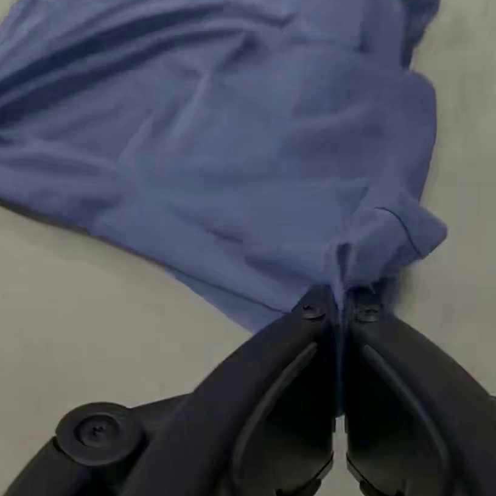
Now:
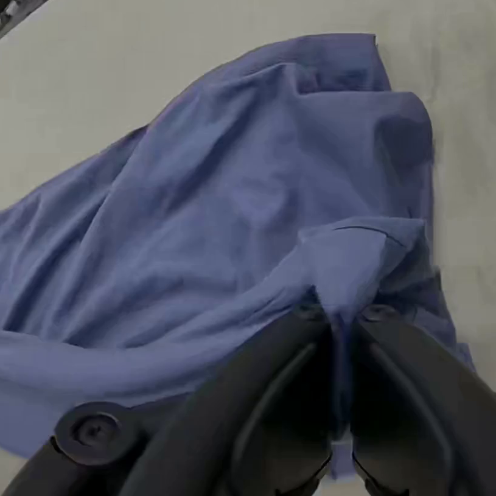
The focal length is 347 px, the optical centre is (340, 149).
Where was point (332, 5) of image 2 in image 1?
out of view
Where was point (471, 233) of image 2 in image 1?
[442, 63]
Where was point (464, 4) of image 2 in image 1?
out of view
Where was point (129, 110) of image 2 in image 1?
out of view
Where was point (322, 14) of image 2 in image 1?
out of view
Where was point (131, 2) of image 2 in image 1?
out of view
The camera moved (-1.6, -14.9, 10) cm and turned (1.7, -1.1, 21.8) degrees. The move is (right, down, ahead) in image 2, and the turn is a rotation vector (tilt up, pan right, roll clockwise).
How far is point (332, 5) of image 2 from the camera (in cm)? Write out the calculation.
Same point in image 1: out of view, so can't triangulate
Depth ≈ 33.9 cm
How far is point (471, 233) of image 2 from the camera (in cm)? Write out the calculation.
Same point in image 1: (442, 63)
Lens distortion: too large to triangulate
Depth ≈ 19.8 cm
